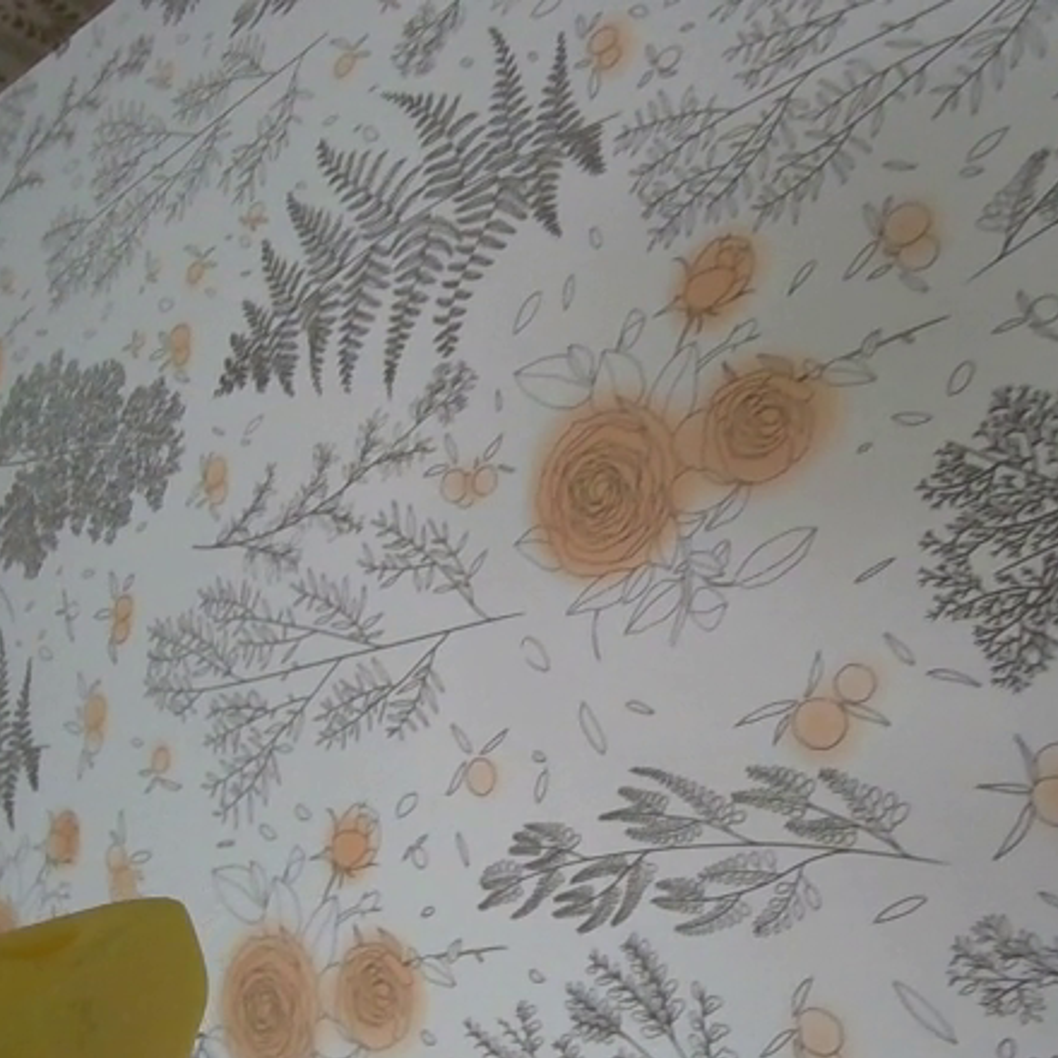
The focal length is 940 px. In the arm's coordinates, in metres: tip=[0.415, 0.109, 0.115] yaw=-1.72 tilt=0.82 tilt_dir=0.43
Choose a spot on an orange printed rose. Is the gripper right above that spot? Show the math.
Orange printed rose: at (607, 479)
Where the gripper would land: (930, 858)
Gap right in the image ~ -0.071 m
Gap up in the image ~ 0.087 m
Image right, in the arm's axes = (cos(yaw), sin(yaw)) = (cos(-1.72), sin(-1.72)) = (-0.149, -0.989)
Image up, in the arm's axes = (-sin(yaw), cos(yaw)) = (0.989, -0.149)
Move = gap right * image right + gap up * image up = -0.071 * (-0.149, -0.989) + 0.087 * (0.989, -0.149) = (0.097, 0.057) m
Goal = tip + move = (0.415, 0.109) + (0.097, 0.057) = (0.512, 0.166) m
Length of the move = sqrt(0.097**2 + 0.057**2) = 0.113 m
Lined up (within 0.02 m)? 0.113 >= 0.02, so no
